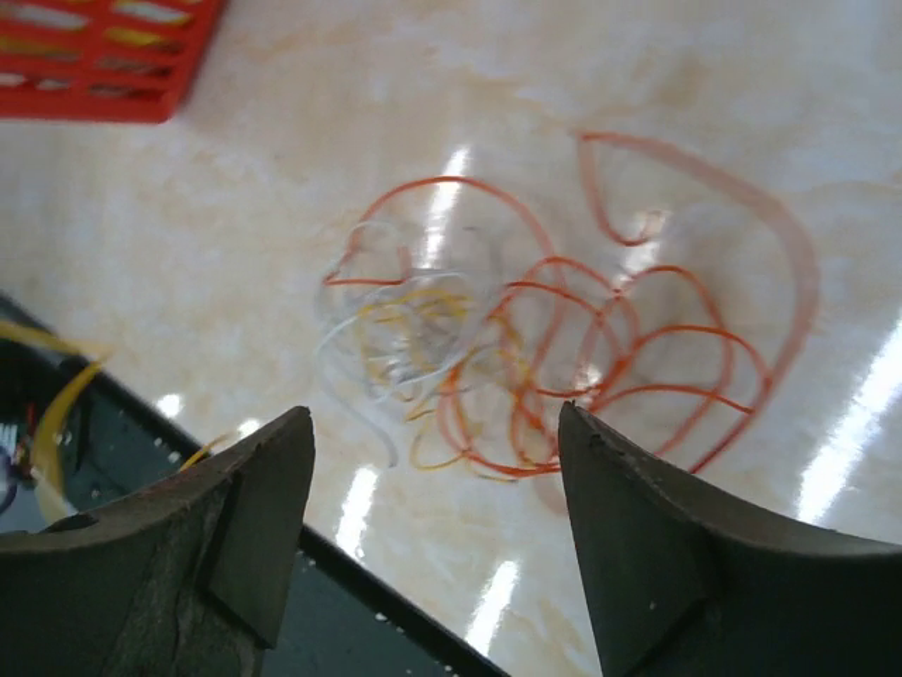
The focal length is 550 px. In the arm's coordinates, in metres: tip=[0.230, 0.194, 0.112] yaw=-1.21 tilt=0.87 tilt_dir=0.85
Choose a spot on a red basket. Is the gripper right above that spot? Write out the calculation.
Red basket: at (79, 59)
Spot straight below the gripper: (556, 362)
Error right in the picture ≈ -0.209 m
Error up in the picture ≈ 0.135 m
Picture right, in the arm's axes = (cos(yaw), sin(yaw)) = (cos(-1.21), sin(-1.21)) = (0.353, -0.936)
Picture up, in the arm's axes = (-sin(yaw), cos(yaw)) = (0.936, 0.353)
Move = error right · picture right + error up · picture up = -0.209 · (0.353, -0.936) + 0.135 · (0.936, 0.353) = (0.053, 0.243) m
Goal = tip + move = (0.230, 0.194) + (0.053, 0.243) = (0.283, 0.437) m
Length of the move = √(0.053² + 0.243²) = 0.249 m
Lined up (within 0.02 m)? 0.249 ≥ 0.02, so no
